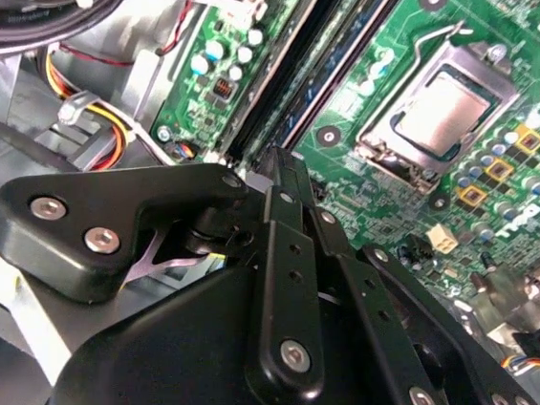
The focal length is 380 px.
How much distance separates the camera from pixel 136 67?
0.183 metres

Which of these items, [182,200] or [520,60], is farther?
[520,60]

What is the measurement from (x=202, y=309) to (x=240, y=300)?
0.033 feet

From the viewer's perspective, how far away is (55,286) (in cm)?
7.0

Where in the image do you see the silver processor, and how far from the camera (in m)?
(442, 113), 0.180 m

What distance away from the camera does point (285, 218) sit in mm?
117

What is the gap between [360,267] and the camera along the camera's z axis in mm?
103

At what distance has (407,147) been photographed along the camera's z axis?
192 mm

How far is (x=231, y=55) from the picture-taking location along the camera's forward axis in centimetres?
16.9

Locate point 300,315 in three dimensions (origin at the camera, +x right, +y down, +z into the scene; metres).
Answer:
(0.006, 0.022, 0.075)

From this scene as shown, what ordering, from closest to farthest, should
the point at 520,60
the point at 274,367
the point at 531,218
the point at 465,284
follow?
the point at 274,367 < the point at 520,60 < the point at 531,218 < the point at 465,284

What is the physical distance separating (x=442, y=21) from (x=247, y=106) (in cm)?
9.2

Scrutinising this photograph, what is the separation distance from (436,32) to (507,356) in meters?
0.186

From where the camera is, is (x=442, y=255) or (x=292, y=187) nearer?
(x=292, y=187)

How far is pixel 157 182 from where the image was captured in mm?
99

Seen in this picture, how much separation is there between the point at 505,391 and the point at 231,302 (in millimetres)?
66

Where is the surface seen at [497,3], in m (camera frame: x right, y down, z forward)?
(0.095, -0.083, 0.159)

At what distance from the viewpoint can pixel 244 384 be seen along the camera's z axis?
0.211 ft
